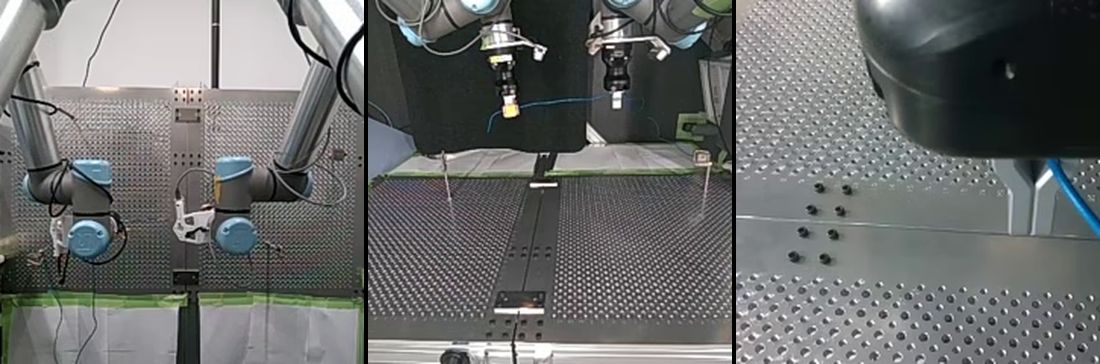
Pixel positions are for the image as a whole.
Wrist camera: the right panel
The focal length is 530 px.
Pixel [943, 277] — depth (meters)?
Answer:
About 0.506 m
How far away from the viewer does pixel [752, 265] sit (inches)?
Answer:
About 21.1 in
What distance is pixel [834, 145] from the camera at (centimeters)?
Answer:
About 64.2 cm
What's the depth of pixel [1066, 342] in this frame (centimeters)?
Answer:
About 44.8 cm
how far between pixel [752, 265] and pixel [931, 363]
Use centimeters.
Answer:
About 20.5 cm
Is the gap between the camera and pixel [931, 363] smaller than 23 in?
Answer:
Yep
